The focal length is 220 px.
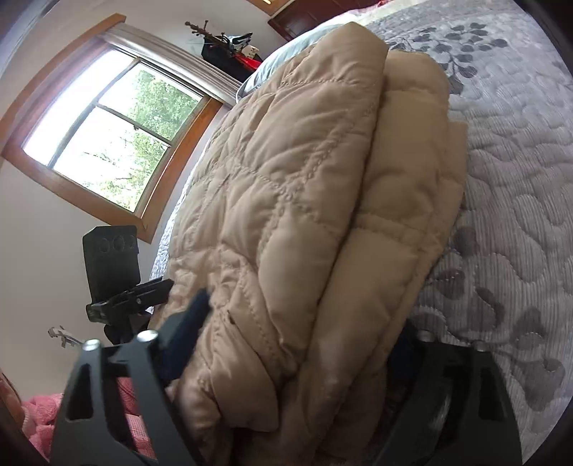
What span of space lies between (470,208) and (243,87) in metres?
1.236

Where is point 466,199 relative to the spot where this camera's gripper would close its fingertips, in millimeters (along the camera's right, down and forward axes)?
(94, -55, -42)

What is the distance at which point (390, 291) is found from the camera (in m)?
0.063

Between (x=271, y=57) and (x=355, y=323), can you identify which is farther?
(x=271, y=57)

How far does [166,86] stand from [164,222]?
1428 mm

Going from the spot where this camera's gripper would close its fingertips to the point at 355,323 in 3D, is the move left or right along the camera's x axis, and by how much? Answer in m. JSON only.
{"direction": "right", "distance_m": 0.020}

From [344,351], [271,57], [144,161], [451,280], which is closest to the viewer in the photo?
[344,351]

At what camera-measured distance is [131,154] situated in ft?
4.417

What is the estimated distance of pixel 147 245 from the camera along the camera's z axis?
4.340ft

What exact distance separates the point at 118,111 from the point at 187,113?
70.0 centimetres

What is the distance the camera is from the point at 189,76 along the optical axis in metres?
1.495

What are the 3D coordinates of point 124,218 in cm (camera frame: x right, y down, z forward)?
(-115.5, -11.3, 123.3)

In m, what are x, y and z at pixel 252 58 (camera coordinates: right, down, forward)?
(-0.399, -1.981, 1.869)

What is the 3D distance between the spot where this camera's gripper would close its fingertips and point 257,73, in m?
1.157

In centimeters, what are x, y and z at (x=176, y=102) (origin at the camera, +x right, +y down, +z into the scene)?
(-107.8, -127.5, 164.4)

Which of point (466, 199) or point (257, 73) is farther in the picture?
point (257, 73)

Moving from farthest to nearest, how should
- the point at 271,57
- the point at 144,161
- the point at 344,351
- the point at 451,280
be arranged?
1. the point at 144,161
2. the point at 271,57
3. the point at 451,280
4. the point at 344,351

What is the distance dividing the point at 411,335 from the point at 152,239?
5.331ft

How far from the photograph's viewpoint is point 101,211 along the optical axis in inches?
43.81

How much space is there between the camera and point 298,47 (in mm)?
685

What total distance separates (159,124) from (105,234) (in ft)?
6.239

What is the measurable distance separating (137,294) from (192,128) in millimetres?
1900

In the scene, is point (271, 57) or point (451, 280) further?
point (271, 57)

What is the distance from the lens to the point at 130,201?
1330mm

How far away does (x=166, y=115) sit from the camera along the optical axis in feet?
5.153

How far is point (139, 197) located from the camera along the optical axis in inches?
54.50

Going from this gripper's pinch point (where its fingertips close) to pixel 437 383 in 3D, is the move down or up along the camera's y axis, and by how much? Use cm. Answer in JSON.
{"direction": "down", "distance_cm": 3.2}
